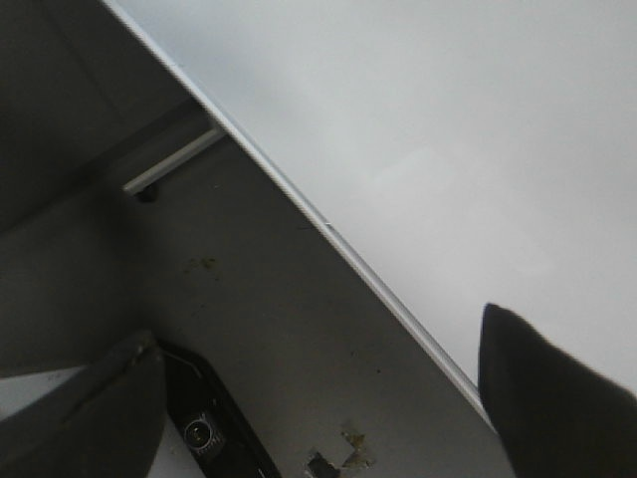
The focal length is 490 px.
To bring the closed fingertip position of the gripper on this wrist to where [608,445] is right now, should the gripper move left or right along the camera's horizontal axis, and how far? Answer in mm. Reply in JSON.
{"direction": "right", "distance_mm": 38}

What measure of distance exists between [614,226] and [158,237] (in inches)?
41.59

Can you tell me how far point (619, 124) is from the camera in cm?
29.4

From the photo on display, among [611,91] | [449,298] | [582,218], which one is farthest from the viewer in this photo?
[449,298]

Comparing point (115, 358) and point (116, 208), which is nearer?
point (115, 358)

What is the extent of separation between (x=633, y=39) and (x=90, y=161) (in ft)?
3.734

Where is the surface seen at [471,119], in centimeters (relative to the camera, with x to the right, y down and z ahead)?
(11.3, -7.9, 35.6)

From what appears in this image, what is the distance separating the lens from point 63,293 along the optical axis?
3.755ft

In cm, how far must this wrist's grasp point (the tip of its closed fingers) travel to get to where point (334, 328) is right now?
99.9

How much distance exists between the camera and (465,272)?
1.316 ft

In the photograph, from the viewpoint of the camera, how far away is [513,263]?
1.208 ft

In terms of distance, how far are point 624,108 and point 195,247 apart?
102.3 centimetres

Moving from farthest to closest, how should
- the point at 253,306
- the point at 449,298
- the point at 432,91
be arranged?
the point at 253,306, the point at 449,298, the point at 432,91

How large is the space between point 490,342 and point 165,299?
110.8cm

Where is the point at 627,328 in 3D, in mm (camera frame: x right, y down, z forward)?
(204, 66, 324)

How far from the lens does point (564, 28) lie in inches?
11.71

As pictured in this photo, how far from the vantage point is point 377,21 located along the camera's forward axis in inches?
15.10

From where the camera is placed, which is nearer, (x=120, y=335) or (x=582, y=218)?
(x=582, y=218)

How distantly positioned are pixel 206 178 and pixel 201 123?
14.0 cm

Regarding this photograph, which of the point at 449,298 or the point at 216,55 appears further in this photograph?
the point at 216,55

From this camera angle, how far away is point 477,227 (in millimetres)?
380

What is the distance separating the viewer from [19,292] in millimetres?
1144

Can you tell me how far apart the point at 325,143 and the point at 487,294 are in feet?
0.650

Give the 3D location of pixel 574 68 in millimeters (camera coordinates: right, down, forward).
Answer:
(158, -97, 301)

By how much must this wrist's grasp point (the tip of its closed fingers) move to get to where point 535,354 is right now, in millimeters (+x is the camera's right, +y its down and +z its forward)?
(38, -8, -25)

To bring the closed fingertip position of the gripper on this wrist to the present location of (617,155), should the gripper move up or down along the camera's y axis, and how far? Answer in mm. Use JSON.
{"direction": "up", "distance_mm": 75}

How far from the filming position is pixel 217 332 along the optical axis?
1105mm
